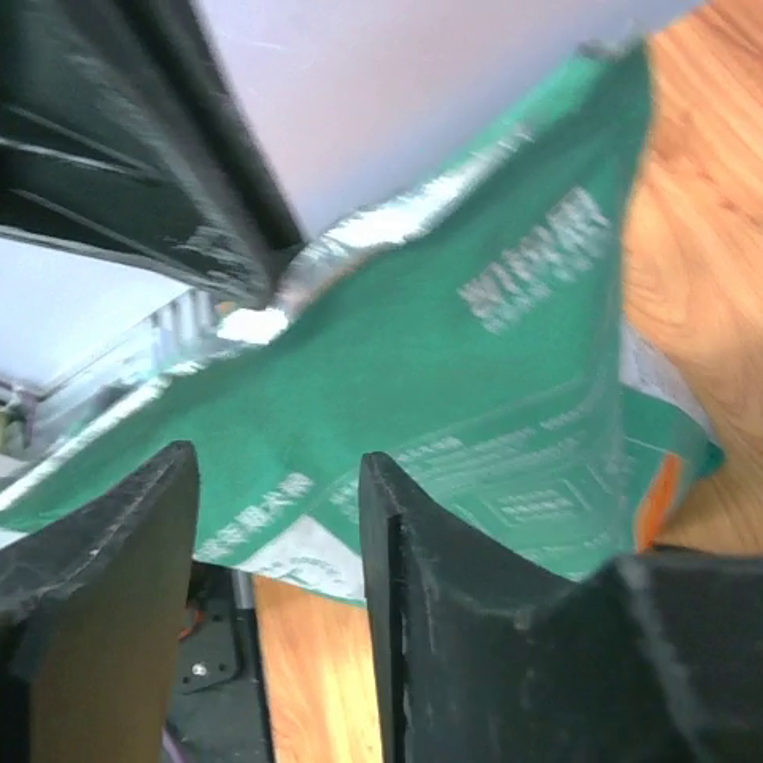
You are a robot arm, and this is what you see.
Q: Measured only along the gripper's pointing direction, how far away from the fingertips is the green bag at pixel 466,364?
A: 4.1 centimeters
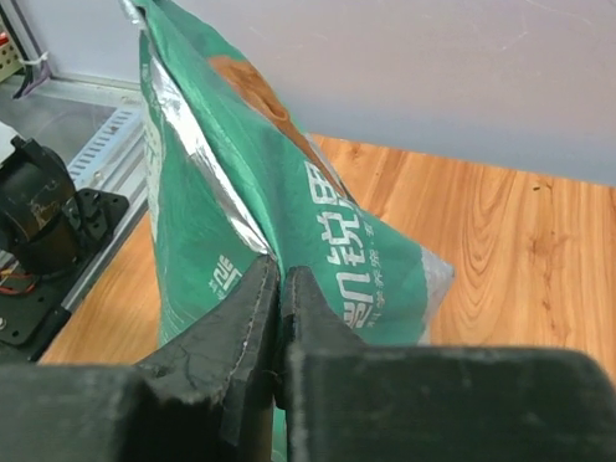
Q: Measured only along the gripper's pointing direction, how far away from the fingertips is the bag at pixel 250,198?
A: 2.2 centimeters
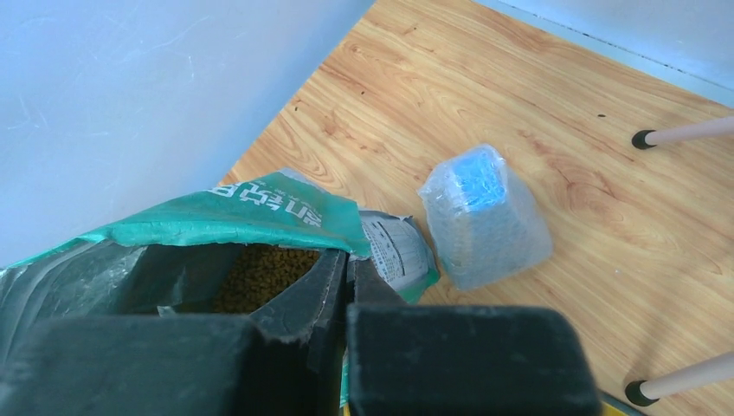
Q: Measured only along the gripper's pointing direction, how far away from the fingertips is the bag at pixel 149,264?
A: 0.7 centimeters
